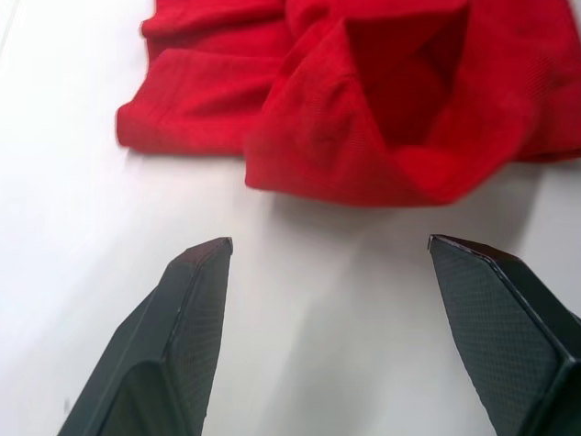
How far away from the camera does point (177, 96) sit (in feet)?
0.755

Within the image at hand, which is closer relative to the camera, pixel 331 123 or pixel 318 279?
pixel 331 123

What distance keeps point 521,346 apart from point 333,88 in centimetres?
7.8

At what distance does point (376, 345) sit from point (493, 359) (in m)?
0.066

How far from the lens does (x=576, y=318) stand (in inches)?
2.41

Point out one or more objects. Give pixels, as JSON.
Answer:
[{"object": "cloth", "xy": [363, 117]}]

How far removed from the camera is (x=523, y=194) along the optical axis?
0.142 m

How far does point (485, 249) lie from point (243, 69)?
185 millimetres

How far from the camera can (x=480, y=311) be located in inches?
2.99

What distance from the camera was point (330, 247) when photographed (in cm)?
15.5

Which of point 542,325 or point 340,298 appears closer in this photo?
point 542,325

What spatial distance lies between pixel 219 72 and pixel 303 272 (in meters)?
0.143

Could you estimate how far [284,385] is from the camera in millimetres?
138

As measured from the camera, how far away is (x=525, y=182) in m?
0.144

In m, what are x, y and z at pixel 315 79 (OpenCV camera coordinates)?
(0.008, -0.042, 0.109)

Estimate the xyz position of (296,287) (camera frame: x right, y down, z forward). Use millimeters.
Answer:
(2, 30, 154)

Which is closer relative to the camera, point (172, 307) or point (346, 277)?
point (172, 307)

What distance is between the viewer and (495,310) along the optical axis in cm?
7.1
